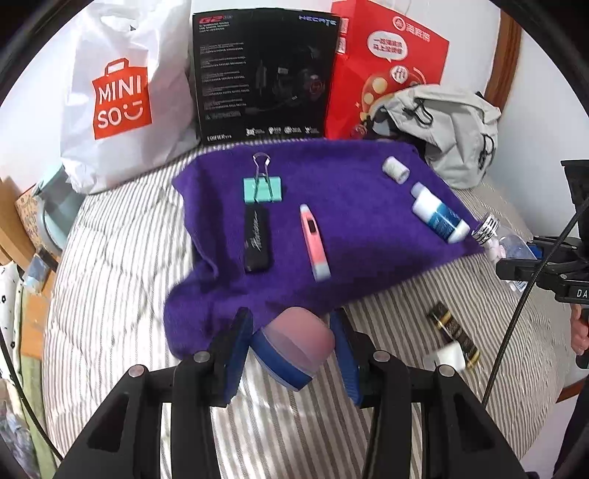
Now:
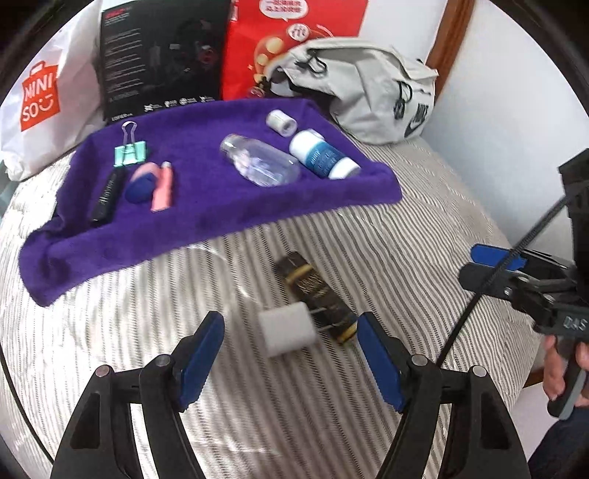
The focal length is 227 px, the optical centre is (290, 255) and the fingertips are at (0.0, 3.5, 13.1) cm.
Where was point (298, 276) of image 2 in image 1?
[445, 321]
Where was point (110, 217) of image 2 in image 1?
[270, 264]
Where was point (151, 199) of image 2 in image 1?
[309, 248]
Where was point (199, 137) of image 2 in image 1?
[323, 177]
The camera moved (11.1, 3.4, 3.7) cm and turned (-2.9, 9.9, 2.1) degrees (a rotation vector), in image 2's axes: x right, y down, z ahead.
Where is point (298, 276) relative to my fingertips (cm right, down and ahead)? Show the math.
Same point in image 1: (445, 321)
Lens distortion: too large to triangulate
Estimated depth ≈ 16.1 cm
Right of the camera = (x - centre x) × depth / focal length = (298 - 290) × 16.1 / 227 = 0.6 cm
Down from the camera = (y - centre y) × depth / focal length = (276 - 255) × 16.1 / 227 = 1.5 cm
Offset = (right, down, depth) - fingertips = (0.6, 1.5, 16.1) - (0.0, 3.5, 13.1) = (0.6, -2.0, 3.0) cm
Is that point where the fingertips would close? no
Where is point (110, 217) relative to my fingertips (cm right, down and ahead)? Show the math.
Same point in image 1: (270, 264)
Lens distortion: too large to triangulate
Estimated depth ≈ 15.7 cm
Right of the camera ≈ -16.5 cm
Down from the camera ≈ -3.5 cm
Offset = (right, down, depth) - fingertips = (-16.5, -3.5, 15.7) - (0.0, 3.5, 13.1) = (-16.5, -7.0, 2.6) cm
Is that point where the fingertips would close? no
